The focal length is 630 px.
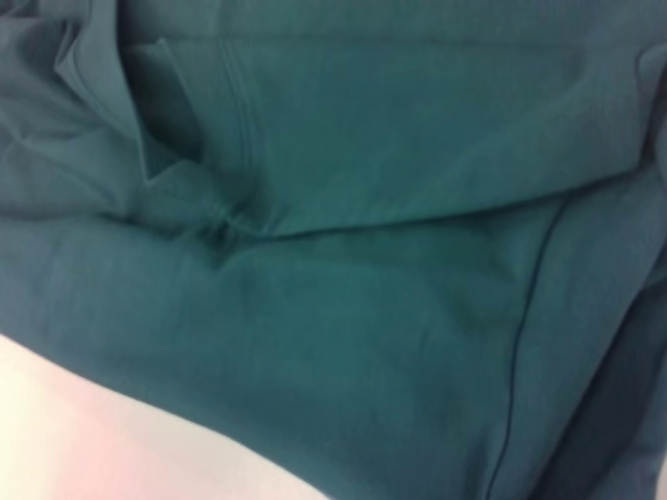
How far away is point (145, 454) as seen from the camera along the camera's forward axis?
0.286 meters

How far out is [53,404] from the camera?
0.316m

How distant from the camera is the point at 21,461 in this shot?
32.1 centimetres

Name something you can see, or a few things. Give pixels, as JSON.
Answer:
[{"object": "shirt", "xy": [344, 250]}]

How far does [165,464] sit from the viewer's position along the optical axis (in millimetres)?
281

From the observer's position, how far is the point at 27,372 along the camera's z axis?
1.075ft

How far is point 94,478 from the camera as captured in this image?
29.7 cm
